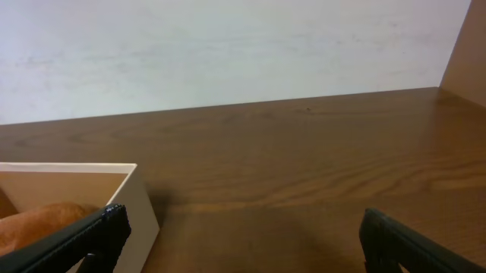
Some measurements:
If we only count the gripper's forward direction, how far is the brown plush toy at (26, 227) from the fingertips?
Answer:
The approach depth from the fingertips to the brown plush toy at (26, 227) is about 3.3 in.
Sideways and up-down adjustment to point the claw at the brown plush toy at (26, 227)?
Answer:
Aligning the claw with the brown plush toy at (26, 227) in the gripper's frame takes 7.2 in to the left and 3.4 in down.
